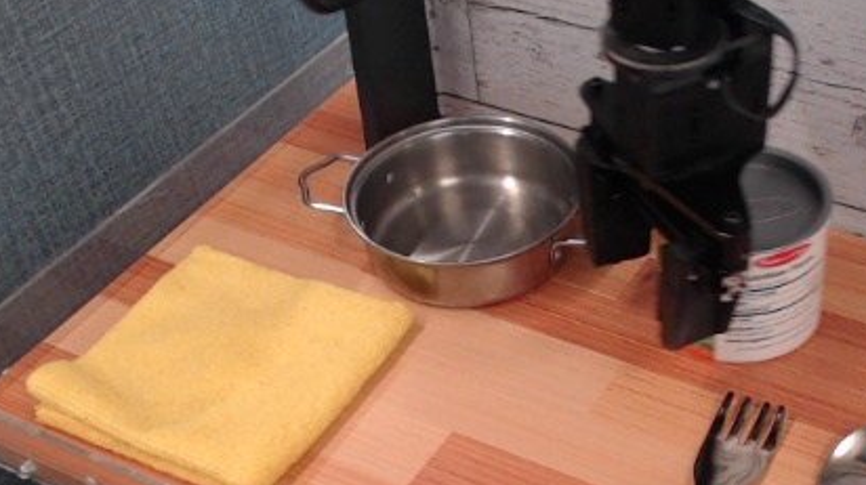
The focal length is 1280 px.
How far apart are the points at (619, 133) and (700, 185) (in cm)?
3.7
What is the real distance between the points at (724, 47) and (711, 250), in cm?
6.5
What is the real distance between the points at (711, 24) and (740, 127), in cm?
3.9
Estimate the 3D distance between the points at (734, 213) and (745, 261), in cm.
2.5
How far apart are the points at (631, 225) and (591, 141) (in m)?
0.040
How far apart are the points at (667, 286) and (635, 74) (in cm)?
7.2
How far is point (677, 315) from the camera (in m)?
0.439
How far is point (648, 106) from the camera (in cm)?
40.9
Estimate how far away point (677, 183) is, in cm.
42.3
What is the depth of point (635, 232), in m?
0.495
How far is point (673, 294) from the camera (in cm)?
43.5
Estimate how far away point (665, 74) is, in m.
0.395
